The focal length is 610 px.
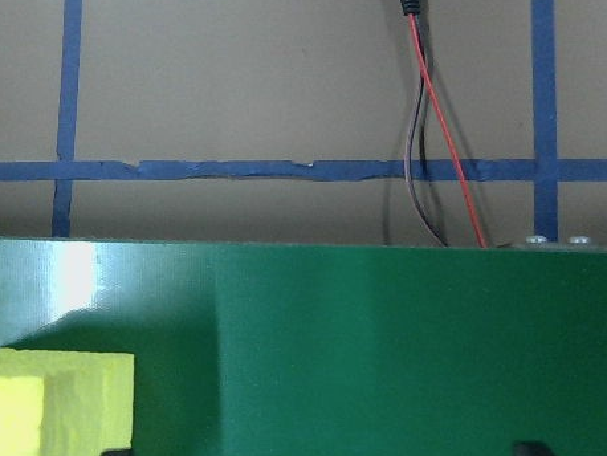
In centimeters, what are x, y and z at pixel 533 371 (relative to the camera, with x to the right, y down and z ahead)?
(7.9, 4.9, 21.3)

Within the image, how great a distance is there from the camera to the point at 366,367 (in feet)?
0.724

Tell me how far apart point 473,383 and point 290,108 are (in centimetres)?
15.8

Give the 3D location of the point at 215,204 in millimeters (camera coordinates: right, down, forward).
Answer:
(-44, -12, 305)

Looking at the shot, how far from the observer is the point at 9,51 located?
32.8 centimetres

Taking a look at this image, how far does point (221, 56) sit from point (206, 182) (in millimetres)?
65

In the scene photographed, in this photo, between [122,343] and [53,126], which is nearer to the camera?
[122,343]

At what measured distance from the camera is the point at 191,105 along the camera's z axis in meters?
0.311

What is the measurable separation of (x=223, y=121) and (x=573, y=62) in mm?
166

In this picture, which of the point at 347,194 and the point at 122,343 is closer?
the point at 122,343

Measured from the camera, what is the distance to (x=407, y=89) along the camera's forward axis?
0.974ft

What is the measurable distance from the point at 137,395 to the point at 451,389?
0.383 ft

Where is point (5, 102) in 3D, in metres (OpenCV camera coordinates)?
(-0.161, -0.068, 0.326)

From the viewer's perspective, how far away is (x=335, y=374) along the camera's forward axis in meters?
0.222

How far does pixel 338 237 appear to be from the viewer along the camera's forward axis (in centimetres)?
29.6

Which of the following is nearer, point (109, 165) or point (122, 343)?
point (122, 343)

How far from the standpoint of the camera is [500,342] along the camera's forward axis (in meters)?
0.216

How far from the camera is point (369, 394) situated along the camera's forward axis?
0.220 meters

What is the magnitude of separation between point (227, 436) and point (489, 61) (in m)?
0.205

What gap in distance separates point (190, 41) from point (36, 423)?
207 millimetres

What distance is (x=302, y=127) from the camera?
0.302 m
